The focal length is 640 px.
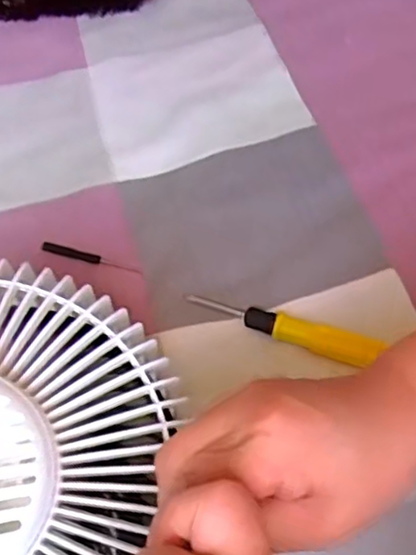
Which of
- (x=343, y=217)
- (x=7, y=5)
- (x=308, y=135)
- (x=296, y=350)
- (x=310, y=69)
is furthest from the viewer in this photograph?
(x=7, y=5)

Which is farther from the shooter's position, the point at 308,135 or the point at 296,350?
the point at 308,135

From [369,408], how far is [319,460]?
0.031m

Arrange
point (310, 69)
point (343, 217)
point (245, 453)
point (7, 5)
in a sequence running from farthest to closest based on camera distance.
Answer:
point (7, 5)
point (310, 69)
point (343, 217)
point (245, 453)

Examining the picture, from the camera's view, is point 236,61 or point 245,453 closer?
point 245,453

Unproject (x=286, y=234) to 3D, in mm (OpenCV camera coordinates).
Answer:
(55, -30, 444)

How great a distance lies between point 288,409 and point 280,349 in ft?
0.568

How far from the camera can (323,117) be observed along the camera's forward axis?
1.703ft

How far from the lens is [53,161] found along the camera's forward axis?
1.711 ft

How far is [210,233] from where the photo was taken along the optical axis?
45.5cm

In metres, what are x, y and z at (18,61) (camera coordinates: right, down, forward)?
(-0.175, -0.200, 0.601)

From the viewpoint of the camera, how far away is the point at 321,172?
0.480 metres

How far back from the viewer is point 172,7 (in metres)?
0.626

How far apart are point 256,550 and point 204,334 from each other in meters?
0.218

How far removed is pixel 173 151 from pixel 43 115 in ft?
0.410

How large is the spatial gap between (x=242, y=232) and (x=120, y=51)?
25.0 cm

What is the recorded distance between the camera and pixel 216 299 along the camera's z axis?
43.0 cm

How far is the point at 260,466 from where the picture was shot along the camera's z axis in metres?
0.230

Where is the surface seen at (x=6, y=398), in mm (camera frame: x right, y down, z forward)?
(-83, 50, 264)

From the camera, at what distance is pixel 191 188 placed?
0.481 meters

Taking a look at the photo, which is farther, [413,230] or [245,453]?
[413,230]

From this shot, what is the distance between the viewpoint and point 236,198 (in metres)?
0.468

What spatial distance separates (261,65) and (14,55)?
0.233 metres
